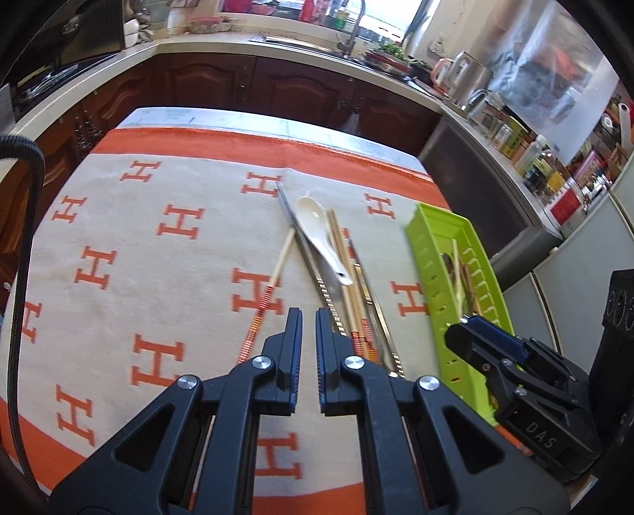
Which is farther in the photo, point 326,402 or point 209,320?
point 209,320

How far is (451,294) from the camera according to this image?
0.748 ft

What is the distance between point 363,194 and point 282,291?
0.211 meters

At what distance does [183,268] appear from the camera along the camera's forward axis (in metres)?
0.210

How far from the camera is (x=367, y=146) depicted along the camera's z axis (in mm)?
486

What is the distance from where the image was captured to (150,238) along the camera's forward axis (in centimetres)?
21.5

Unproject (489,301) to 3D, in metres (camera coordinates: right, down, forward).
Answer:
(0.252, 0.076, 0.271)

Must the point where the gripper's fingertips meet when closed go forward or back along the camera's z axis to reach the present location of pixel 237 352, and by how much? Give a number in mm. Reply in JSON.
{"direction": "forward", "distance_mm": 52}

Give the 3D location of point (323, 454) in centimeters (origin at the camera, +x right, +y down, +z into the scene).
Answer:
(1.0, 16.9, 14.5)

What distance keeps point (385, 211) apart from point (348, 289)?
16.2cm

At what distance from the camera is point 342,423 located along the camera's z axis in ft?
0.547

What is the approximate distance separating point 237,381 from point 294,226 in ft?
0.714

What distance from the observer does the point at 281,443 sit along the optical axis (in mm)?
145

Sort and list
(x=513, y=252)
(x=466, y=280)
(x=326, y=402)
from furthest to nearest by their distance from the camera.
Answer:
(x=513, y=252) → (x=466, y=280) → (x=326, y=402)

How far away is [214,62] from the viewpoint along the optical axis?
584 mm

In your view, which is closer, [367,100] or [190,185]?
[190,185]

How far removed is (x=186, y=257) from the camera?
0.217 metres

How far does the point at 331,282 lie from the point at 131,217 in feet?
0.780

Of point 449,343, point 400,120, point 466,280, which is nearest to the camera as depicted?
point 449,343

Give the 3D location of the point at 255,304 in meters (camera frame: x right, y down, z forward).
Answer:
(-0.050, 0.051, 0.213)

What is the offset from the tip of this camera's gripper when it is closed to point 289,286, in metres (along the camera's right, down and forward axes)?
(-0.020, 0.002, 0.103)

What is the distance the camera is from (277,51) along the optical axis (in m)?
0.590

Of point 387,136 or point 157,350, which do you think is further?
point 387,136

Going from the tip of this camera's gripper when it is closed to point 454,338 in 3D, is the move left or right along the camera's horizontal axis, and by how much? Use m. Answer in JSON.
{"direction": "right", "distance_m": 0.094}

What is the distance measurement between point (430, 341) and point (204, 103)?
923 mm

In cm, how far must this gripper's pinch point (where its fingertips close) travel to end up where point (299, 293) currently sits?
10.3

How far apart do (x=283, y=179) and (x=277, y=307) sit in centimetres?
18.4
